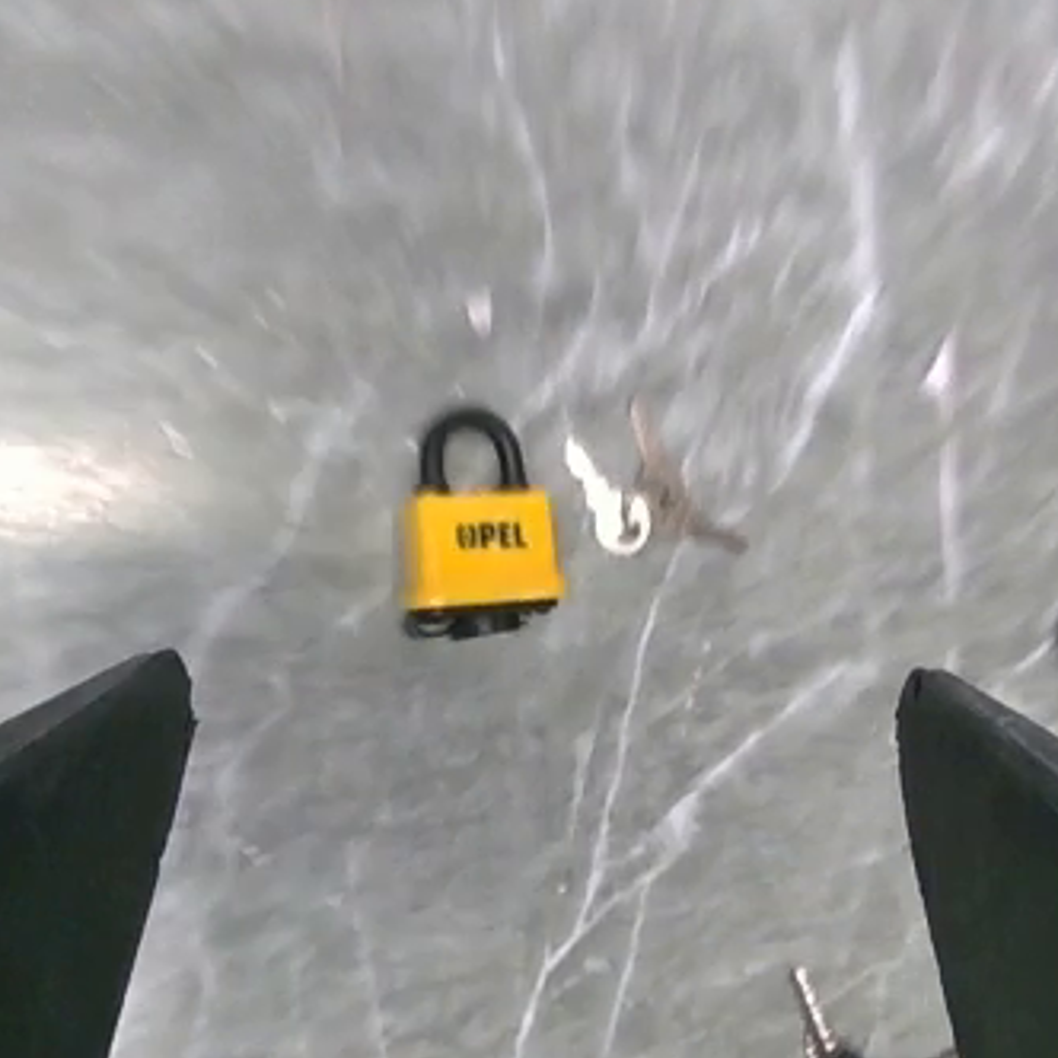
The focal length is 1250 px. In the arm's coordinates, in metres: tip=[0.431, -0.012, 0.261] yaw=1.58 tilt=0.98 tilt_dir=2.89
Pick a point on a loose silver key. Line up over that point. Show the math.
Loose silver key: at (645, 492)
Spot straight below the gripper: (286, 640)
Error right in the picture ≈ 0.117 m
Error up in the picture ≈ 0.050 m
Picture right, in the arm's axes = (cos(yaw), sin(yaw)) = (cos(1.58), sin(1.58)) = (-0.009, 1.000)
Picture up, in the arm's axes = (-sin(yaw), cos(yaw)) = (-1.000, -0.009)
Move = error right × picture right + error up × picture up = 0.117 × (-0.009, 1.000) + 0.050 × (-1.000, -0.009) = (-0.051, 0.117) m
New position = tip + move = (0.431, -0.012) + (-0.051, 0.117) = (0.380, 0.105) m
Distance to move = √((-0.051)² + 0.117²) = 0.128 m
Lined up to begin with (within 0.02 m)? 0.128 ≥ 0.02, so no
